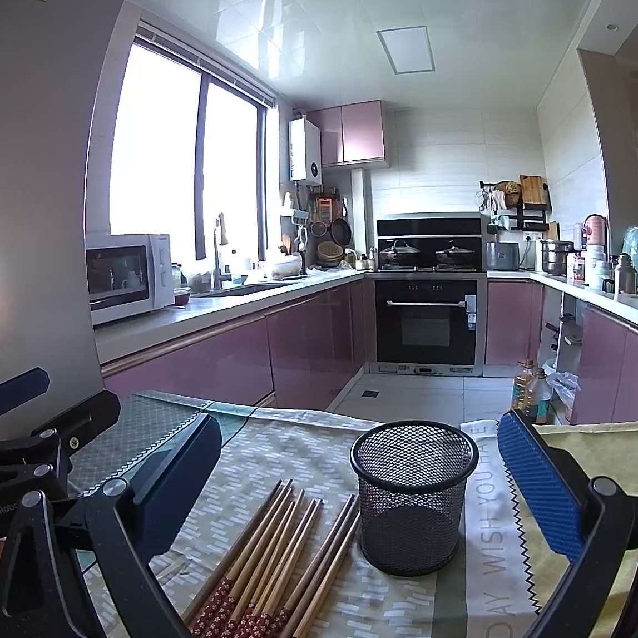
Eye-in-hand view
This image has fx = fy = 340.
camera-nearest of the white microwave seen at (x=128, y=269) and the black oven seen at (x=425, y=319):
The white microwave.
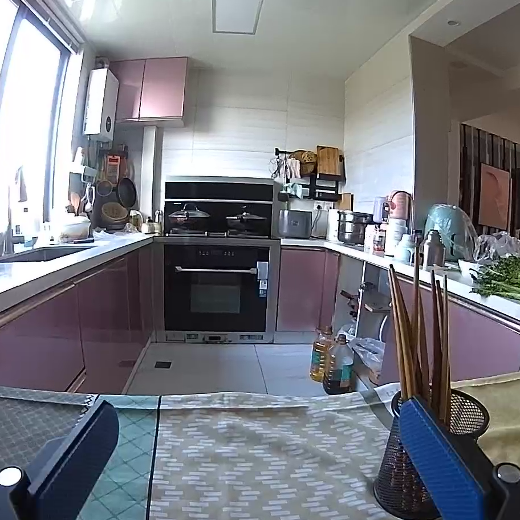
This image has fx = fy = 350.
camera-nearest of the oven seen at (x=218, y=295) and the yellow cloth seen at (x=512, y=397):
The yellow cloth.
